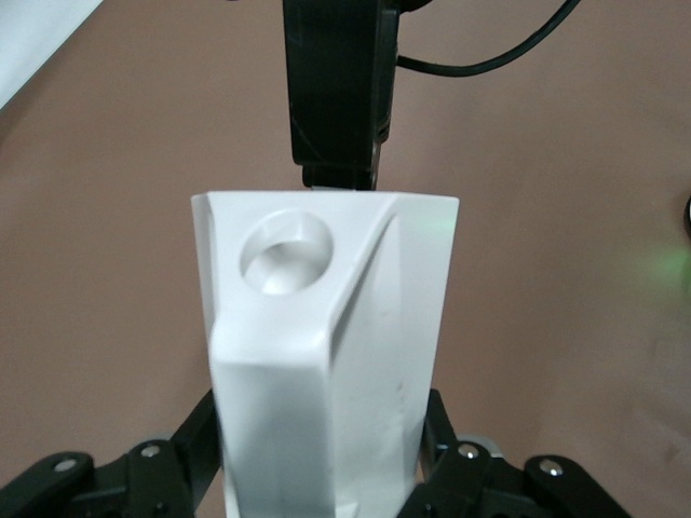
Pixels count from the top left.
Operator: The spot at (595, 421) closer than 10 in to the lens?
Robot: no
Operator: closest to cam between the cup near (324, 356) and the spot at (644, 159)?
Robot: Between the cup near (324, 356) and the spot at (644, 159), the one that comes first in depth is the cup near (324, 356).
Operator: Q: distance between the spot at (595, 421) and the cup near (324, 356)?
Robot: The distance from the spot at (595, 421) to the cup near (324, 356) is 24.8 in.
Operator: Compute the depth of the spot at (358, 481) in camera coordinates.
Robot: The distance from the camera to the spot at (358, 481) is 5.0 in.
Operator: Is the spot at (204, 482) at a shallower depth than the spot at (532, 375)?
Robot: yes
